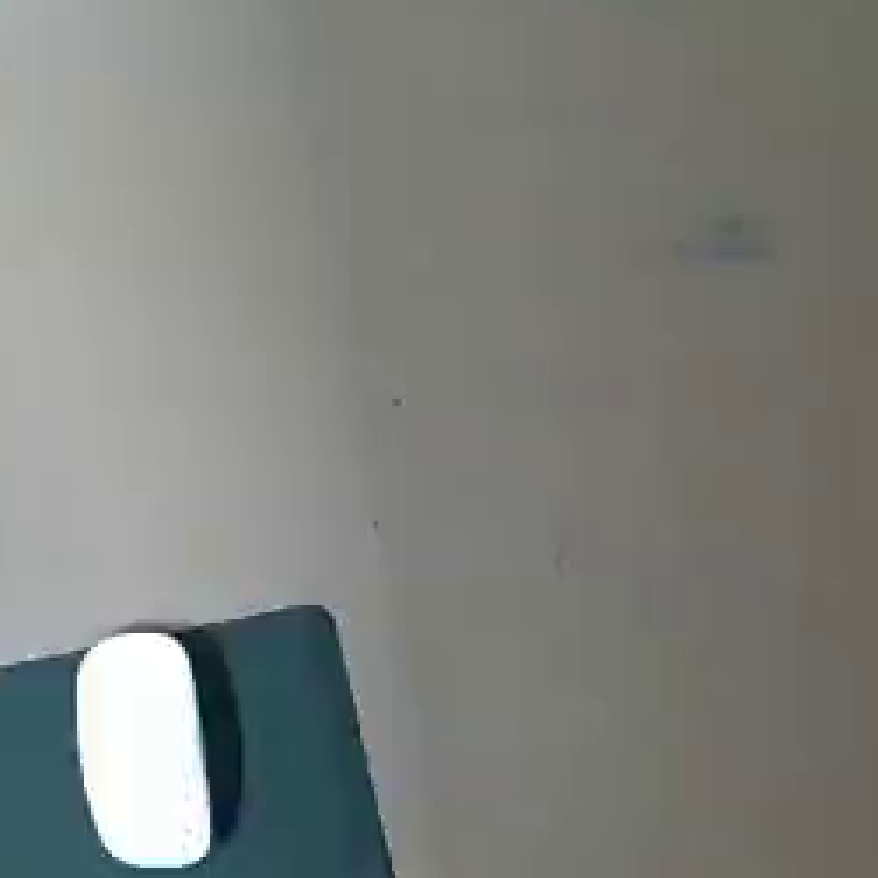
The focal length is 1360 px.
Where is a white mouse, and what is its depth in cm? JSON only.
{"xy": [141, 739], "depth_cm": 62.8}
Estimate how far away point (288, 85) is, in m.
0.59
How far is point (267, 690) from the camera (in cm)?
63.4
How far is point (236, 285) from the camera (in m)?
0.61
